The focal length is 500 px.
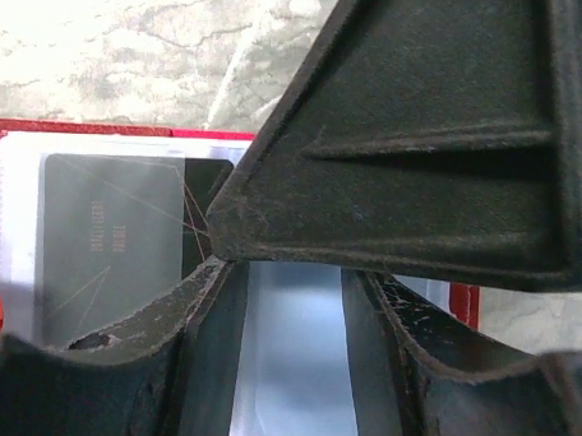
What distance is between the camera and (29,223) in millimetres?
149

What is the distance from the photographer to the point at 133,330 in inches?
3.29

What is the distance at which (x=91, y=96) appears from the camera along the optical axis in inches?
6.05

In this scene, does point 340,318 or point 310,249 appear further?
point 340,318

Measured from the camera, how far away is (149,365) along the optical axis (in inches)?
2.46

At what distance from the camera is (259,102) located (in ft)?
0.522

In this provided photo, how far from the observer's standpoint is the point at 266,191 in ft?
0.344

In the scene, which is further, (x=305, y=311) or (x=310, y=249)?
(x=305, y=311)

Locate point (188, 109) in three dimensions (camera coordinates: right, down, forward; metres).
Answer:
(-0.032, -0.035, 0.157)

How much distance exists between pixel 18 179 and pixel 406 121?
119 millimetres

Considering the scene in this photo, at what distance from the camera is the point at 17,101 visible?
0.152 meters

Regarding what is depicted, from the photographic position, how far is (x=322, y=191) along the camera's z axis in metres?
0.099

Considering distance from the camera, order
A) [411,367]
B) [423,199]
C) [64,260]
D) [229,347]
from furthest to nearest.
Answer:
[64,260] > [229,347] > [423,199] > [411,367]

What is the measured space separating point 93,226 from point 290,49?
0.082m

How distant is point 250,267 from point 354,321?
0.152 feet

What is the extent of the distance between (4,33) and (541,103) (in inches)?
5.95

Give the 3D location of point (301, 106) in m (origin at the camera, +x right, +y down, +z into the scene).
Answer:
(0.002, -0.022, 0.096)

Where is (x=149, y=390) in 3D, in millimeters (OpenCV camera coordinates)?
(-17, 20, 60)

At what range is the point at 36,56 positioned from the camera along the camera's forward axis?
0.151 m

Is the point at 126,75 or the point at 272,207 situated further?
the point at 126,75

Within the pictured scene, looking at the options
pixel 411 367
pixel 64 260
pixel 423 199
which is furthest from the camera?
pixel 64 260

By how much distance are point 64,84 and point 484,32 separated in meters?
0.126
